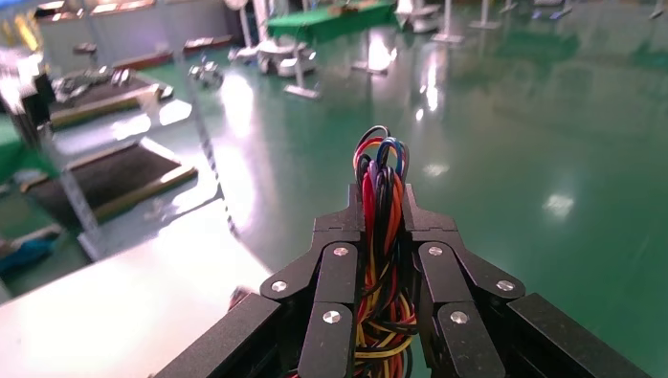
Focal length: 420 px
[request] Which is nearest the camera out of the spot at pixel column 620, row 234 and the spot at pixel column 130, row 375?
[reply] The spot at pixel column 130, row 375
[request] Along the viewing direction, how far away is the spot at pixel column 361, row 87?
[reply] 4.12 m
[request] Please report the distance between the lens and the spot at pixel column 6, row 207.
[reply] 2.58 m
[request] Calculate the distance from the spot at pixel column 166, row 264 to the spot at pixel column 6, row 207.
[reply] 2.31 m
[request] Which is farther away in this picture, the spot at pixel column 166, row 264 or the spot at pixel column 72, row 244?
[reply] The spot at pixel column 72, row 244
[request] I'd like the distance from the camera to the spot at pixel column 282, row 98.
[reply] 4.16 m
